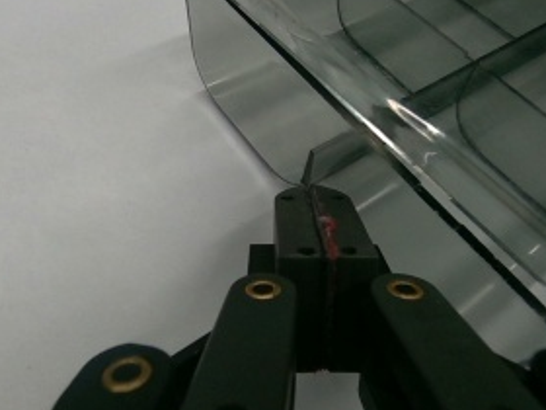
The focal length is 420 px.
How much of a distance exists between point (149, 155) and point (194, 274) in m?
0.042

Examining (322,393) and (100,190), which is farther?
(100,190)

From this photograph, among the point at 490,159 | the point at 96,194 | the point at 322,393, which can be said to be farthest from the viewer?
the point at 490,159

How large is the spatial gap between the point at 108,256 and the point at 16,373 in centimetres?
3.4

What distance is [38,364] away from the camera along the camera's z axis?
100mm

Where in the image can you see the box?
[478,110]

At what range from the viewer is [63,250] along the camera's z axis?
0.114 metres

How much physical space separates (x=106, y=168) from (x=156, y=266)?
0.037 metres

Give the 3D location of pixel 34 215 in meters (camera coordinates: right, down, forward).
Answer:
(-0.068, 0.003, 0.118)

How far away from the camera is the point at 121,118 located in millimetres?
138

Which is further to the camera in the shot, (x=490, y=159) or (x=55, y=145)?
(x=490, y=159)

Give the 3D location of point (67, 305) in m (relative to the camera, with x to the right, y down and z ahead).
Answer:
(-0.052, 0.025, 0.107)

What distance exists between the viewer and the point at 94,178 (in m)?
0.126

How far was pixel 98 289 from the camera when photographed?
0.110 metres

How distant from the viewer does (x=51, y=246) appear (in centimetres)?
11.4

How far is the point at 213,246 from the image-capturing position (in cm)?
11.8

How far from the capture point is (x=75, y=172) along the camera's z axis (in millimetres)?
126

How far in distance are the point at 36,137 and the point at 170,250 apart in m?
0.059
